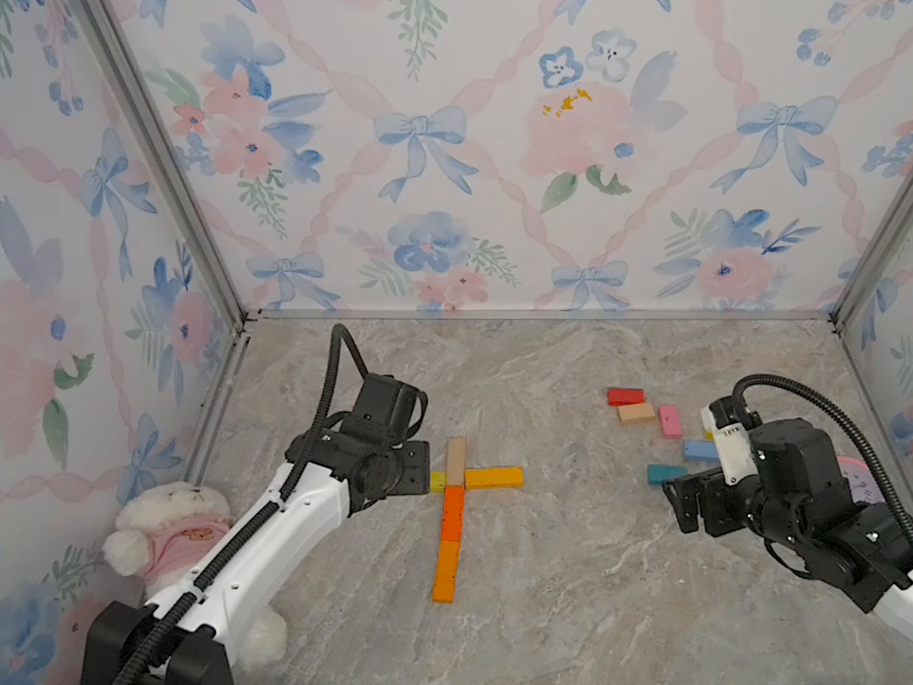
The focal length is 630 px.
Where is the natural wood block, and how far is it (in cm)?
(456, 455), 101.7 cm
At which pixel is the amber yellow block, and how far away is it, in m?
(474, 479), 0.989 m
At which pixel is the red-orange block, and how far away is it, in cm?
(452, 511), 96.7 cm
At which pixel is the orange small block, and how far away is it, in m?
(446, 579), 0.896 m
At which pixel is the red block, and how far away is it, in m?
(617, 396), 1.113 m
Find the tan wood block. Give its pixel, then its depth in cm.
(630, 413), 107.2 cm
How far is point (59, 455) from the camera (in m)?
0.76
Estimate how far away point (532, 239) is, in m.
1.13
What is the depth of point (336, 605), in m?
0.88
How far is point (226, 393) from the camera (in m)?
1.13
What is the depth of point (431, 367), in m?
1.15
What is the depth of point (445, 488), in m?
0.98
